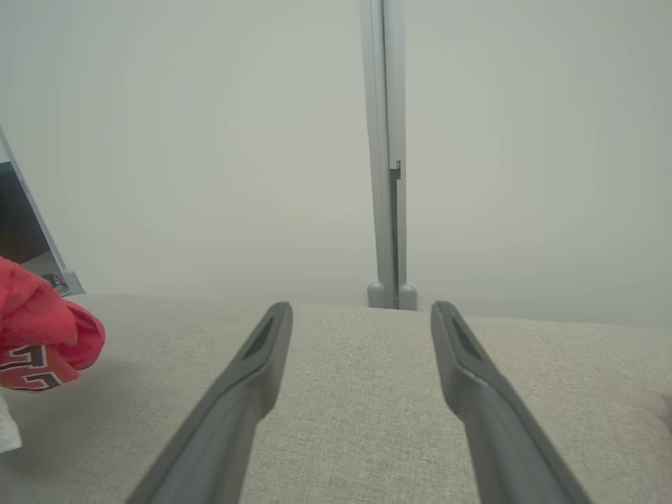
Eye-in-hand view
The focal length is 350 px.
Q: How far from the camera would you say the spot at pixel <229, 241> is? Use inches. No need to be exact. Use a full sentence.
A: The camera sees the spot at pixel <229, 241> at a depth of 34 in.
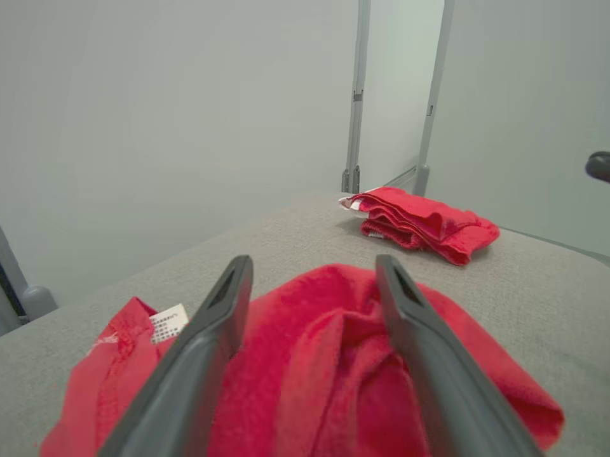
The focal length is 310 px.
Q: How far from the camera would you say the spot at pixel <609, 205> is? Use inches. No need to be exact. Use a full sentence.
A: The camera sees the spot at pixel <609, 205> at a depth of 33 in.
